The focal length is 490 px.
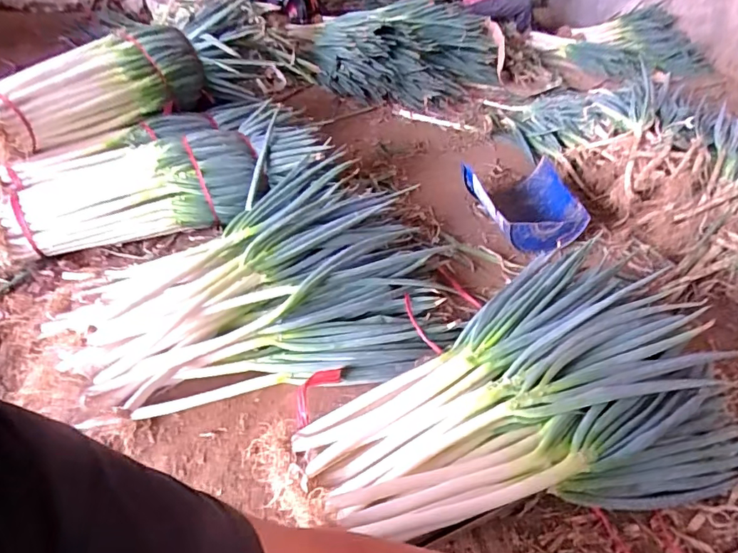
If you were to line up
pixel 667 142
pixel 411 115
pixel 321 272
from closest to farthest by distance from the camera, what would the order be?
pixel 321 272, pixel 667 142, pixel 411 115

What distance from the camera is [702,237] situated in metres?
1.495

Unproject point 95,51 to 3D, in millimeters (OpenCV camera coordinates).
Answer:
(-904, -749, 1723)

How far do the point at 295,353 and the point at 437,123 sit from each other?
5.534 feet

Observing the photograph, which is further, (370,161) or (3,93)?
(370,161)

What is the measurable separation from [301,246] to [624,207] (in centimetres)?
119.1

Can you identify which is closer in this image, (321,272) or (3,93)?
(321,272)

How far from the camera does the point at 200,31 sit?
1764 millimetres

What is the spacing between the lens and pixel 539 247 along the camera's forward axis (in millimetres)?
1507

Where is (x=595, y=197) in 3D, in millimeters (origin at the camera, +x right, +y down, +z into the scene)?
(895, -314, 1848)

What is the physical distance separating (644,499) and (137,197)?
4.696ft

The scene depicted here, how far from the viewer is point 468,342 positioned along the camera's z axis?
36.78 inches

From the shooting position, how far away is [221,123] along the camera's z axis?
183.8cm

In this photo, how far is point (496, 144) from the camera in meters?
2.216

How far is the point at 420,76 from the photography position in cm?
276.0

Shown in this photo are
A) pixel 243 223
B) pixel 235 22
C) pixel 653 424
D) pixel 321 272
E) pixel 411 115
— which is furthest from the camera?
pixel 411 115

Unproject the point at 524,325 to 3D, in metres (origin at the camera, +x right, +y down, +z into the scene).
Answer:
(0.302, 0.095, 0.922)

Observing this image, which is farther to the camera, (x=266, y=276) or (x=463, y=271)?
(x=463, y=271)

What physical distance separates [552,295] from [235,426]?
70.2cm

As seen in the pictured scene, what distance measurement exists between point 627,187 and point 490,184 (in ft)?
1.703

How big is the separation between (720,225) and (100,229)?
6.178 feet

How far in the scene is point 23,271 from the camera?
140.4 cm

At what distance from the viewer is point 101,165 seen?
61.03 inches
